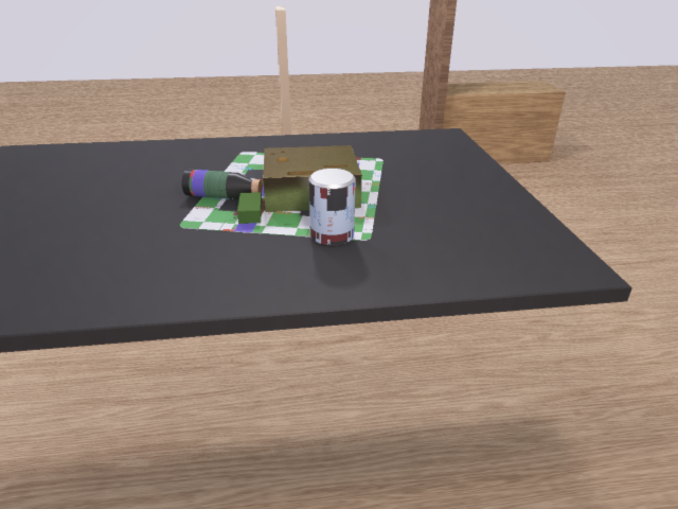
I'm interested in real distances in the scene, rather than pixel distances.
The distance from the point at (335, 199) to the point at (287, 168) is 19.7 cm.
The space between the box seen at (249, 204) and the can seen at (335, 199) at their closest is 10.0 cm.
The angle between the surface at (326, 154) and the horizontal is 0°.
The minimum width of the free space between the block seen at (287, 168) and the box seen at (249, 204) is 0.7 cm.
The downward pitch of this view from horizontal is 31°.
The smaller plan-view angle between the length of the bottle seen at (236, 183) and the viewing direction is 81°.
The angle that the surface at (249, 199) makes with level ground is 0°.
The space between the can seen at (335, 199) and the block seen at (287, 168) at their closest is 6.7 cm.
